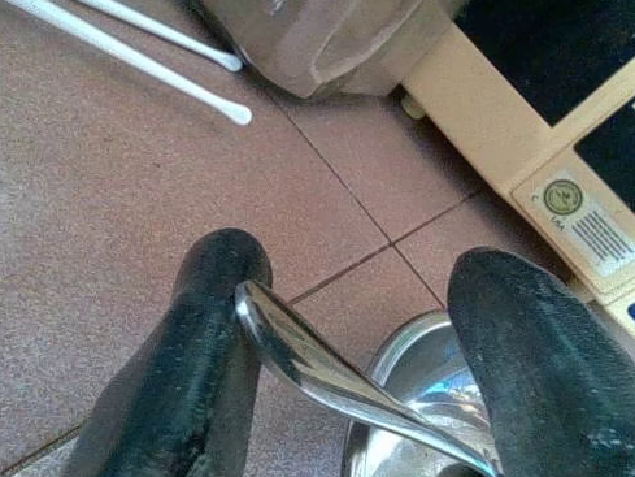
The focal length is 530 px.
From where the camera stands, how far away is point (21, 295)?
4.76 inches

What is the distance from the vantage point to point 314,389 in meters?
0.081

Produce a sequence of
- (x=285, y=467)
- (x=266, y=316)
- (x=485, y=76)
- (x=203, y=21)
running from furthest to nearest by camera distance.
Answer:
(x=485, y=76), (x=203, y=21), (x=285, y=467), (x=266, y=316)

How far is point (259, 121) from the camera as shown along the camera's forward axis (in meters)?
0.226

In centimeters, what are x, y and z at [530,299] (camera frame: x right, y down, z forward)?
(3.1, 0.9, 7.5)

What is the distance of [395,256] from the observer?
229mm

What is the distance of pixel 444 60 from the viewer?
0.286 metres

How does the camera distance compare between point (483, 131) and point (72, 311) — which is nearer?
point (72, 311)

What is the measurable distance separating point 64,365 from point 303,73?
0.155m

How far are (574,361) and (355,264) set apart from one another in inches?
5.77

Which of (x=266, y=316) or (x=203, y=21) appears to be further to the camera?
(x=203, y=21)

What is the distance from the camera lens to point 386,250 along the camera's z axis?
228mm

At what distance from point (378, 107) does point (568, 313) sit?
0.841ft

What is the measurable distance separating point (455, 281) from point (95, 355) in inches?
3.33

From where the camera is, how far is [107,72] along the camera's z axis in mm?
185

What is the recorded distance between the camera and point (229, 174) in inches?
7.62

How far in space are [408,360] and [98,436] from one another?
0.129 m

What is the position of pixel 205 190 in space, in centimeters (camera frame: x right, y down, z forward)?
(-3.9, -1.7, 18.1)

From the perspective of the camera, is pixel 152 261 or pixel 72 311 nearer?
pixel 72 311

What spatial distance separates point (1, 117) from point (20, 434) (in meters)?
0.090

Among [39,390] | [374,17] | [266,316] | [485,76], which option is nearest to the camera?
[266,316]

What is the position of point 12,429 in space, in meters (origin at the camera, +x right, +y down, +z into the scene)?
(-0.061, 0.038, 0.104)

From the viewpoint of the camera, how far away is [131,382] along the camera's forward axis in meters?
0.064
